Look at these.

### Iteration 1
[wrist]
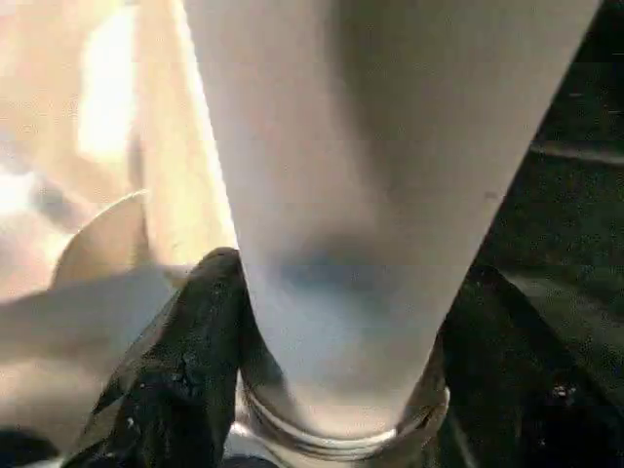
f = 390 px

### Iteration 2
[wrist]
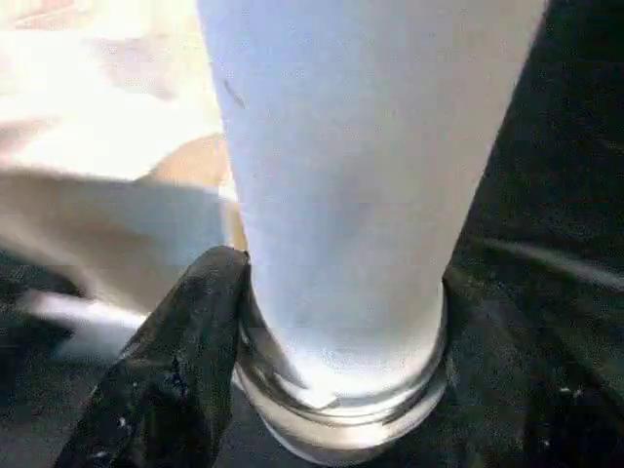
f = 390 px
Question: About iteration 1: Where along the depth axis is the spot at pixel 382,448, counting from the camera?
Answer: 9.5 centimeters

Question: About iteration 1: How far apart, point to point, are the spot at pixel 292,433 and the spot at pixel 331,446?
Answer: 1.0 centimeters


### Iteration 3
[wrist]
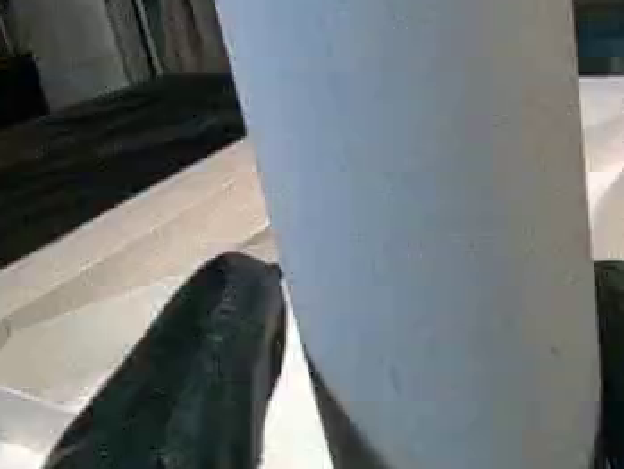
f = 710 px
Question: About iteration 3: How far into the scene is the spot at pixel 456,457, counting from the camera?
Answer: 6.5 centimeters

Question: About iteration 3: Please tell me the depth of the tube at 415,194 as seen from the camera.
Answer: 5.7 centimeters

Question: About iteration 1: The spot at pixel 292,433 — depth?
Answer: 9.7 centimeters

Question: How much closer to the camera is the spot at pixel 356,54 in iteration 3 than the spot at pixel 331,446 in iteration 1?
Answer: 4.0 centimeters

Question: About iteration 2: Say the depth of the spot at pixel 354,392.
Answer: 8.9 centimeters

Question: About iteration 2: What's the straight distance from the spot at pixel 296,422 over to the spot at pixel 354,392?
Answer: 1.7 centimeters

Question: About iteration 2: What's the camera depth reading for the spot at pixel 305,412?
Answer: 9.2 centimeters

